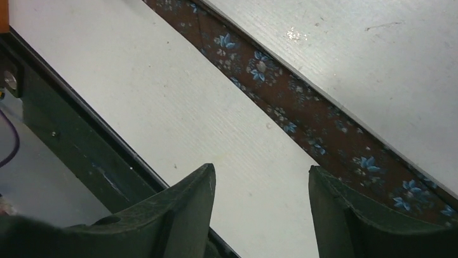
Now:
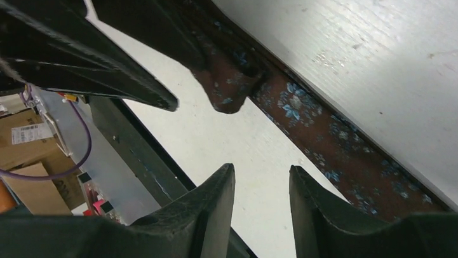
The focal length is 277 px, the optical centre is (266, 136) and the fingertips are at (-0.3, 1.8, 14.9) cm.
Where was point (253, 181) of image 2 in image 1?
[221, 153]
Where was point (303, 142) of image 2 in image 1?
[267, 100]
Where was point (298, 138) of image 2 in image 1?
[263, 97]
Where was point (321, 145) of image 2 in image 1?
[281, 100]
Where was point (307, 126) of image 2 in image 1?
[271, 85]
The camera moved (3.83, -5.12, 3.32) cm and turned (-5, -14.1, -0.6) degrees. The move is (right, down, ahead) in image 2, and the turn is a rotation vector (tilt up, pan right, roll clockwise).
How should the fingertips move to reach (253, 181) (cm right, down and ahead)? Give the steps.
Same point in image 1: (221, 153)
Lens distortion: small
Corrected for the turn = (221, 153) rotated by (5, 14.1, 0.6) degrees = (290, 129)
Disparity in y = 129 - 181 = -52 px
Pixels from centre = 129 - 136 = -7 px
Depth = (focal length × move down - pixels from centre × move ahead) / disparity = (277 × (-5.12) - (-7) × 3.32) / (-52) = (-1418.24 - (-23.24)) / (-52) = -1395 / (-52) = 26.8 cm
Right of the camera = (x - centre x) × depth / focal length = (253 - 266) × 26.8 / 277 = -1.3 cm
Down from the camera = (y - centre y) × depth / focal length = (181 - 136) × 26.8 / 277 = 4.4 cm
Offset = (right, down, depth) - fingertips = (-1.3, 4.4, 26.8) - (-0.3, 1.8, 14.9) = (-1.0, 2.6, 11.9) cm
Would the fingertips close on that exact spot? no
